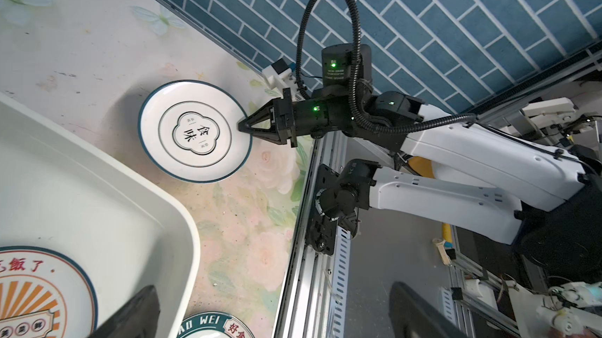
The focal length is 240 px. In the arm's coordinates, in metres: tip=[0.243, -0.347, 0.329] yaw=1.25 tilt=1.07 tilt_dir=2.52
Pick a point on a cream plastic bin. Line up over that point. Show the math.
Cream plastic bin: pixel (35, 190)
Where the gripper would land: (162, 304)
Gap right in the picture ~ -0.182 m
Gap up in the picture ~ 0.121 m
Picture right, in the arm's axes = (cos(yaw), sin(yaw)) = (cos(1.25), sin(1.25)) = (0.315, 0.949)
Picture up, in the arm's axes = (-sin(yaw), cos(yaw)) = (-0.949, 0.315)
Move = gap right * picture right + gap up * picture up = -0.182 * (0.315, 0.949) + 0.121 * (-0.949, 0.315) = (-0.172, -0.135) m
New position = tip + move = (0.243, -0.347) + (-0.172, -0.135) = (0.071, -0.482) m
Length of the move = sqrt((-0.172)**2 + (-0.135)**2) = 0.219 m
Lined up already (within 0.02 m)? 0.219 >= 0.02, so no
